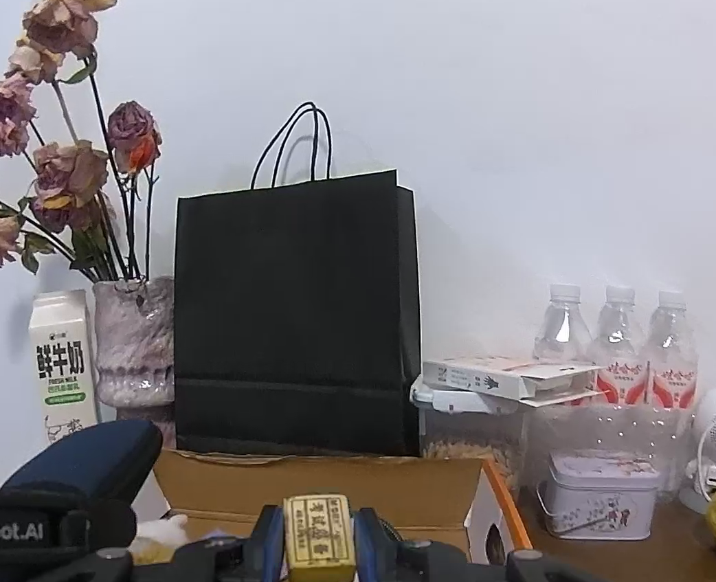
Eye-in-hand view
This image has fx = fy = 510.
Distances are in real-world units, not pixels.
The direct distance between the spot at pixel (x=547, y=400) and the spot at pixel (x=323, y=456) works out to 8 in.
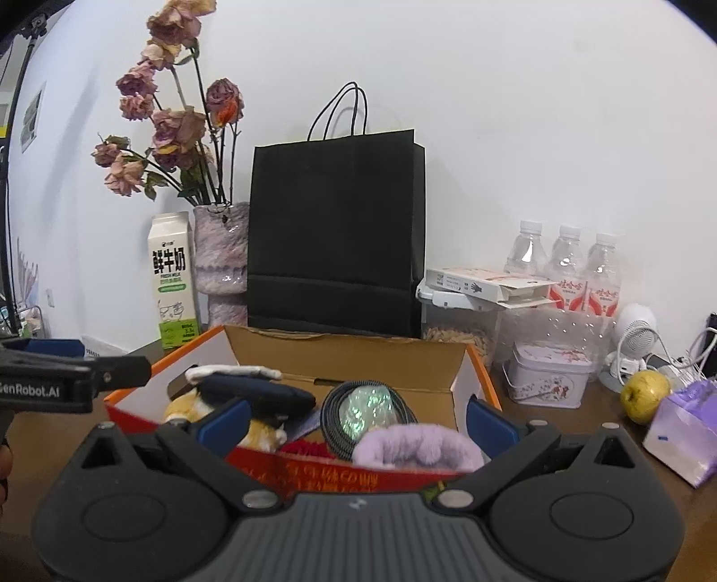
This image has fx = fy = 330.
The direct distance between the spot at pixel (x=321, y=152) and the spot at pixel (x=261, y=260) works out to 7 in.
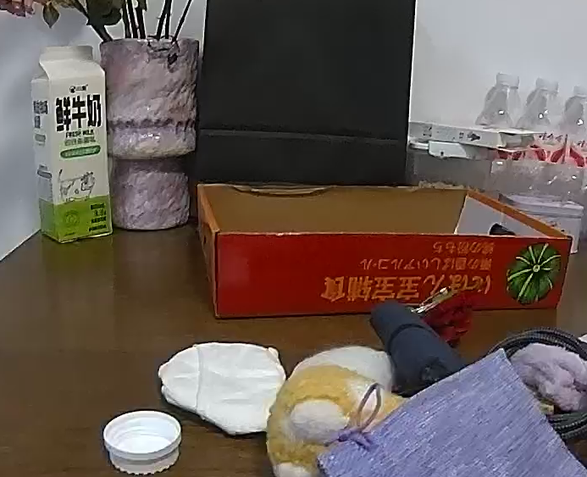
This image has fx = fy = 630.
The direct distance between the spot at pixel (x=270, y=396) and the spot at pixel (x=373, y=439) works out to 5 in.
